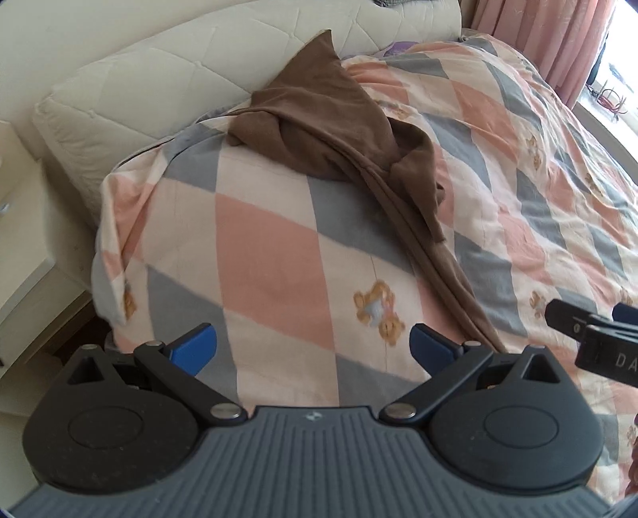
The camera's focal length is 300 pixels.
[request] does the spot at column 133, row 151 sit closer to the lens than the spot at column 278, row 190 does
(yes/no)
[reply] No
[request] Which of the two, the spot at column 125, row 140 or the spot at column 377, row 196, is further from the camera?
[reply] The spot at column 125, row 140
[request] Tell me which of the spot at column 62, row 258 and the spot at column 556, row 270 is more distant from the lens.
[reply] The spot at column 556, row 270
[request] how far away is the spot at column 150, row 249 from the camera in this shot
[reply] About 36.1 centimeters
[request] Let me check the distance from the spot at column 377, row 196 to the spot at column 125, row 140.
[reply] About 45.5 centimeters
